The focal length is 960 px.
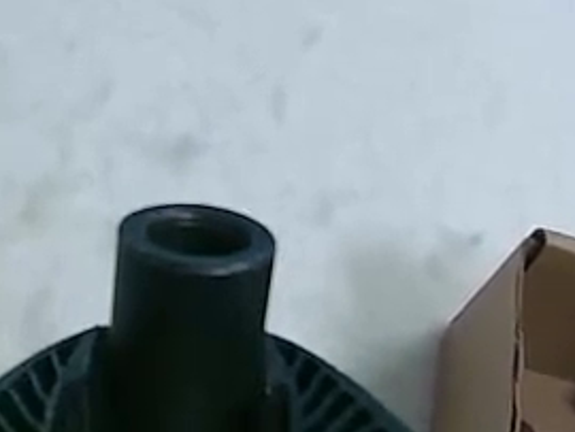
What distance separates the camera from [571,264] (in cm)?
22.1

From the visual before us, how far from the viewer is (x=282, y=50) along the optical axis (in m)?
0.30

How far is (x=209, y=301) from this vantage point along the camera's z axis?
0.11 m

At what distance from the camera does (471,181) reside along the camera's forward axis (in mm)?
290

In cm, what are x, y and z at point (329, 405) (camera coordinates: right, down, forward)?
(0.5, 2.3, 11.6)

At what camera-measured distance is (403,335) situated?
0.837 feet

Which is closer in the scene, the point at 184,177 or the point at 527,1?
the point at 184,177

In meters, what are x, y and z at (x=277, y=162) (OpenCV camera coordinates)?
(-0.003, -0.015, 0.276)

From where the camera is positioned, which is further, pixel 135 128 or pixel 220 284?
pixel 135 128

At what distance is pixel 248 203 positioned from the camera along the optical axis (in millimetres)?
265

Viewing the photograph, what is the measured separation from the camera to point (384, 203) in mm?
277

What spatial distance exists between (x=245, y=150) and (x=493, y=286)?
8.4 centimetres

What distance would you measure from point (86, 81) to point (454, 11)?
0.13 m

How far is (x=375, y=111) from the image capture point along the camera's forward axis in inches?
11.67

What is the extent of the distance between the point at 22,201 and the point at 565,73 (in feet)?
0.61

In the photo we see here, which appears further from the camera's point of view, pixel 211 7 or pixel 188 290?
pixel 211 7

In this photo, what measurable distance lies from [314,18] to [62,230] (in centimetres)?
11.7

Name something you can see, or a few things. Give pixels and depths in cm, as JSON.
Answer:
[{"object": "black sleeve", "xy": [192, 333], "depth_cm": 11.3}]
